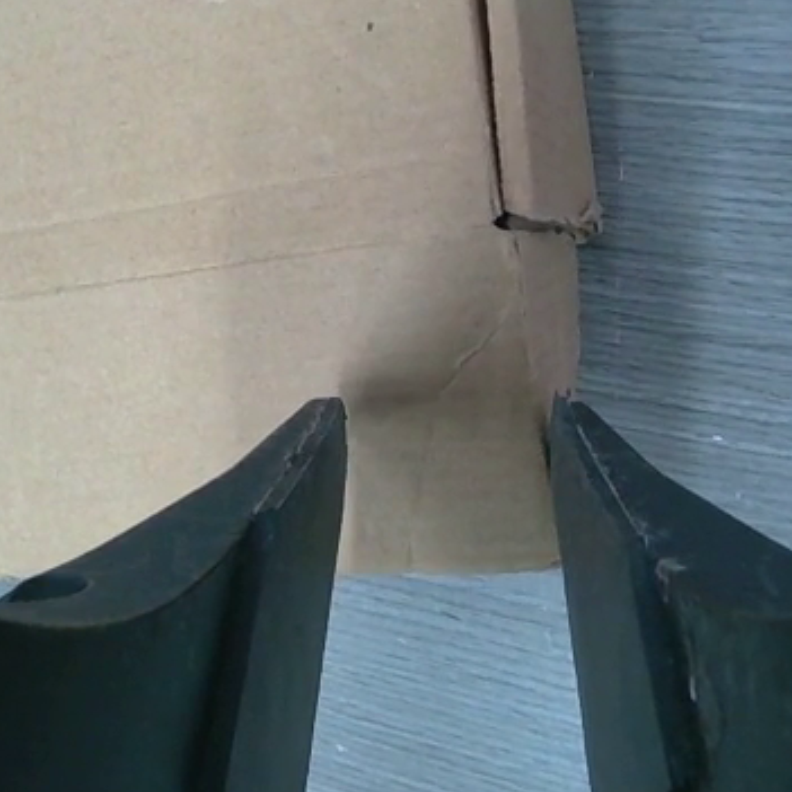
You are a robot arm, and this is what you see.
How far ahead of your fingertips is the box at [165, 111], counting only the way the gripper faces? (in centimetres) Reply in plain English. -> The remaining forward travel before the fingers are even with the box is 5.7 cm.
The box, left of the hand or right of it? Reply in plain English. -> The lateral correction needed for the box is to the left.
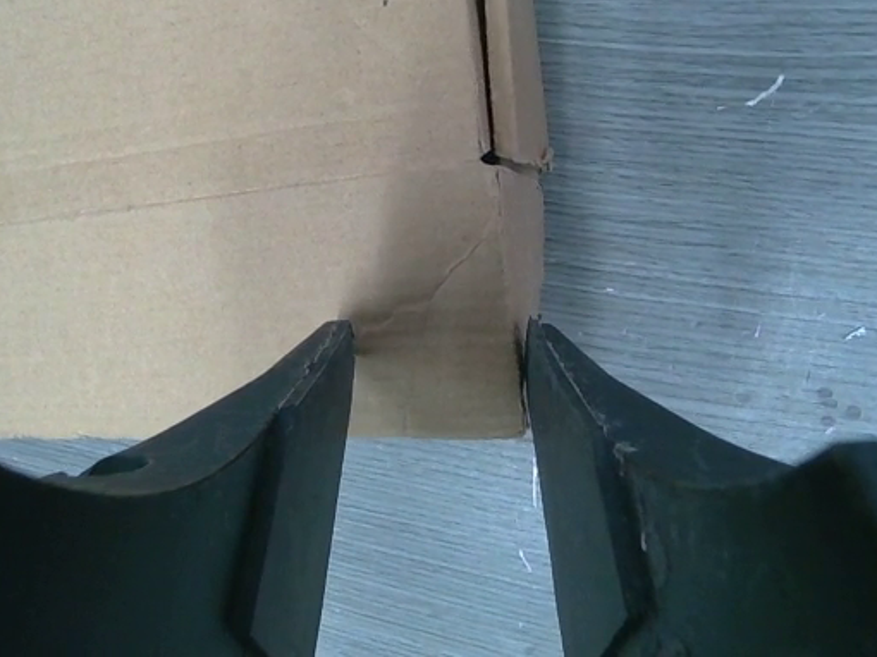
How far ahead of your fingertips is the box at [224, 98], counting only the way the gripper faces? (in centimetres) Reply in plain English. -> The remaining forward travel before the fingers are even with the box is 4.5 cm.
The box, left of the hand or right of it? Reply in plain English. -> The lateral correction needed for the box is to the left.
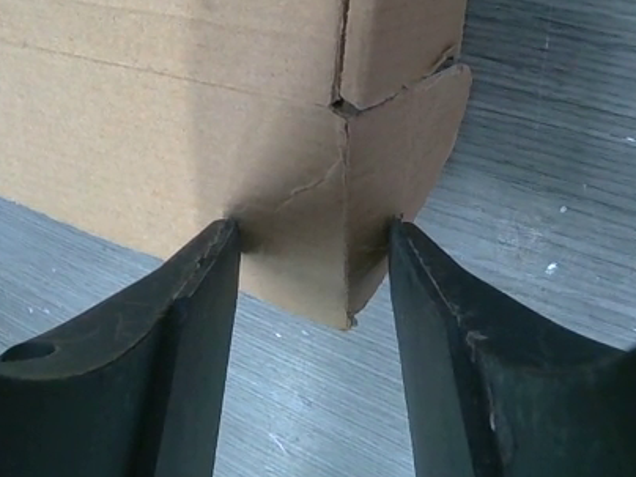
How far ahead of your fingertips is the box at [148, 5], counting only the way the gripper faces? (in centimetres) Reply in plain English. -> The remaining forward travel before the fingers are even with the box is 2.4 cm.
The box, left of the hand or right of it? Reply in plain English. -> The lateral correction needed for the box is to the left.
